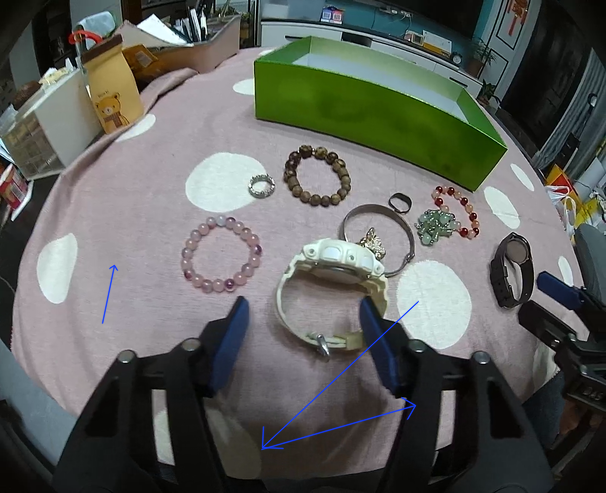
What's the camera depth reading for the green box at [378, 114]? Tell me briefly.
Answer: About 19.1 cm from the camera.
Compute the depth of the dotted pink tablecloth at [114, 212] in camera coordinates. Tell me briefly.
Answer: 15.7 cm or so.
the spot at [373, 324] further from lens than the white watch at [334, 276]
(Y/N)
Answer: N
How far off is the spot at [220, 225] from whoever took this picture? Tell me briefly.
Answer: Roughly 16.2 cm from the viewpoint.
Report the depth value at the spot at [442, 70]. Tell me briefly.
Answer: Roughly 133.5 cm.
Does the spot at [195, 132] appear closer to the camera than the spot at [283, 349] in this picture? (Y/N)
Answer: N
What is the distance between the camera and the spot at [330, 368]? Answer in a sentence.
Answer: I'd estimate 12.2 cm.
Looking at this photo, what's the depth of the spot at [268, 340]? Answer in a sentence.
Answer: I'd estimate 12.7 cm.
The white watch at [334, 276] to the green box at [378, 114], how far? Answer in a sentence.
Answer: The distance is about 16.3 cm.
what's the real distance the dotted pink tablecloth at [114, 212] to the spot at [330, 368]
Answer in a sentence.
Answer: The distance is about 21.3 cm.
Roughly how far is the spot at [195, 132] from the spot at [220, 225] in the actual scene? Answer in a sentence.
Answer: They're about 13.6 cm apart.
